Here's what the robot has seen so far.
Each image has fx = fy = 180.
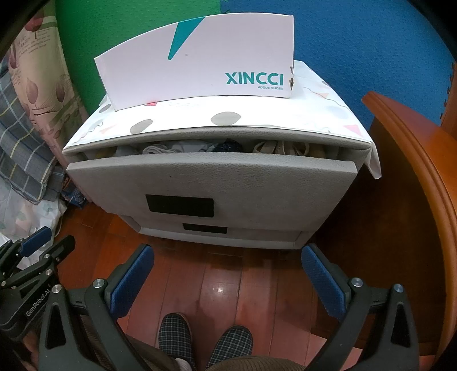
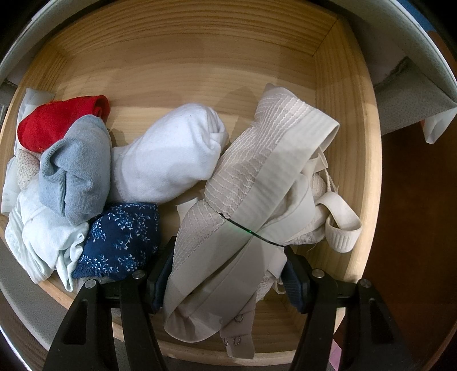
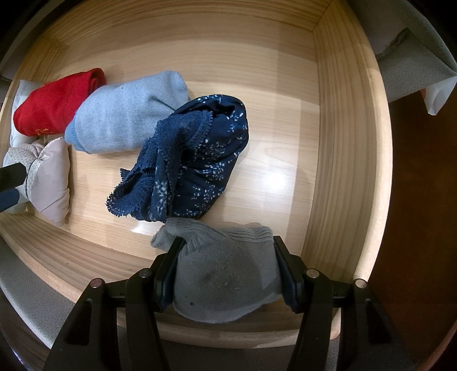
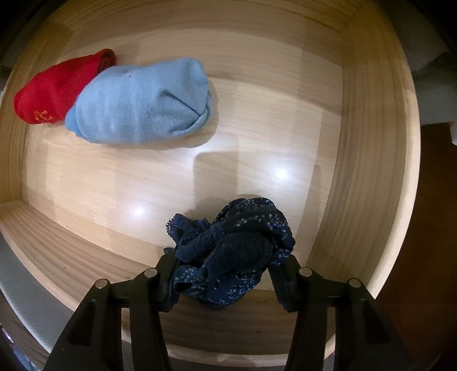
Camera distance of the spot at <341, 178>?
About 9.9cm.
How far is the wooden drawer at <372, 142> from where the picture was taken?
About 7.0cm.
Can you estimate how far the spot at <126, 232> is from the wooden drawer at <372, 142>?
About 17.6cm.
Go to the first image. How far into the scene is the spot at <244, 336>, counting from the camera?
About 35.0cm.
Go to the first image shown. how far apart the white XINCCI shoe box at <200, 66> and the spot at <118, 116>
About 15.7cm.
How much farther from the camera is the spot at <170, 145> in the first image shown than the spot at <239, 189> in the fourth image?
12.3cm.
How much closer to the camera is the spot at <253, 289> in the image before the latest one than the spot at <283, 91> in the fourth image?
2.5cm.
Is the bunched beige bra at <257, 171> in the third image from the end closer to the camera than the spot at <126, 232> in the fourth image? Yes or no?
Yes.
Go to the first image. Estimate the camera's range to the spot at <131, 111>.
About 22.7cm.
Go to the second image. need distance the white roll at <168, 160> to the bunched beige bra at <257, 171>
About 4.8cm.
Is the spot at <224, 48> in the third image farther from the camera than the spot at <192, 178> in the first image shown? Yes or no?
No.
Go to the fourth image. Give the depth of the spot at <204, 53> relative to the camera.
About 9.9cm.
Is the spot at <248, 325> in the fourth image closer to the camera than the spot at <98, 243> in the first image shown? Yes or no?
Yes.
